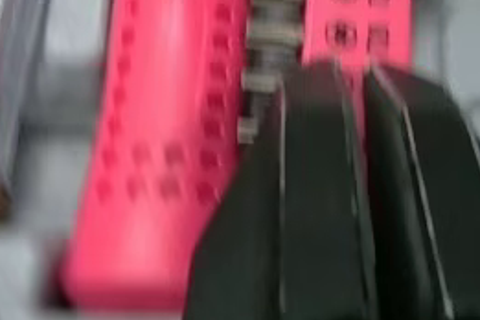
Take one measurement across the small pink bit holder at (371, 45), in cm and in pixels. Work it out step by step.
Real span ~ 1.6 cm
Edge pixels: (304, 40), (411, 49)
Apparent span = sqrt((411 - 304)**2 + (49 - 40)**2) = 107 px
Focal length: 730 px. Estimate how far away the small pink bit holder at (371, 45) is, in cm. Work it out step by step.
Depth = focal length * real span / apparent span = 730 * 1.6 / 107 = 10.9 cm
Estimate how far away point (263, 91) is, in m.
0.112
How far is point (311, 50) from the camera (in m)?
0.109
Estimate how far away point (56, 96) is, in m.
0.115
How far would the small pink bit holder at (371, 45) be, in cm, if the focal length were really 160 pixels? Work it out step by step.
Depth = focal length * real span / apparent span = 160 * 1.6 / 107 = 2.4 cm
